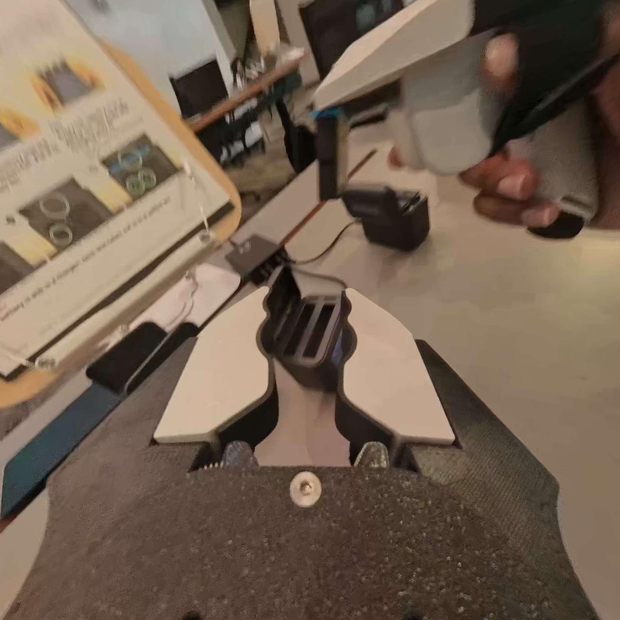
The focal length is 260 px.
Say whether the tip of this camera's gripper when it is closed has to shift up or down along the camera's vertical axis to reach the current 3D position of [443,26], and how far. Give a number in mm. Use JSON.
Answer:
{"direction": "up", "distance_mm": 82}

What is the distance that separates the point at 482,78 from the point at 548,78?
21 millimetres

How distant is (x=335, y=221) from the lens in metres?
0.43

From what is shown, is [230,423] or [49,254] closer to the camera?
[230,423]

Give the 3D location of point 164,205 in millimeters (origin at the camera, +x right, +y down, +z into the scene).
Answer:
(-165, -118, 294)

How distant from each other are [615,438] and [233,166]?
5.02 metres

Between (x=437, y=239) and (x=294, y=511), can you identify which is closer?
(x=294, y=511)

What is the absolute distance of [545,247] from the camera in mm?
243

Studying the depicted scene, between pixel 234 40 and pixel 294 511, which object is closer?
pixel 294 511

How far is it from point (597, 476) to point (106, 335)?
0.40 m

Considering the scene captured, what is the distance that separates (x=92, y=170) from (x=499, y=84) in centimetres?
34.5

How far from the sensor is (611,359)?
170 millimetres

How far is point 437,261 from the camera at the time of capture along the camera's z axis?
0.934 ft

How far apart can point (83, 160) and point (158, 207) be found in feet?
0.25

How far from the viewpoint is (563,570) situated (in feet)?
0.14

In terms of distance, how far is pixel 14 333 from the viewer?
244 millimetres

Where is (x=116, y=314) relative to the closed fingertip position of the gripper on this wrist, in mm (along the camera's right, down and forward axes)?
(-194, 14, 119)

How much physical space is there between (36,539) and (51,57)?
0.47 metres

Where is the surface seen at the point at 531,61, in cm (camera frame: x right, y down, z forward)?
(7.0, -7.8, 8.2)

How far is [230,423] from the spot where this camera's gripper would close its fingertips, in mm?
90

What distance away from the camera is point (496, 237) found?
27.3 centimetres

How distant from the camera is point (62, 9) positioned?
0.837 feet

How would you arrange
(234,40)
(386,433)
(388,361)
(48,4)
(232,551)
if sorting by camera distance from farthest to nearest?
(234,40), (48,4), (388,361), (386,433), (232,551)

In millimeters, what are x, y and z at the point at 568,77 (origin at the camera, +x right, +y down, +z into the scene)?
(81, -73, 82)

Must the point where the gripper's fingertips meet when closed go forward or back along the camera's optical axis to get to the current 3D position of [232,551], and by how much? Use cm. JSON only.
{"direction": "back", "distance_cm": 10.2}

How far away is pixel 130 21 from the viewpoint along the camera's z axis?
126.65 inches

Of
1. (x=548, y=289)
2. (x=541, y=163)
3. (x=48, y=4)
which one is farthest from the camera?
(x=48, y=4)
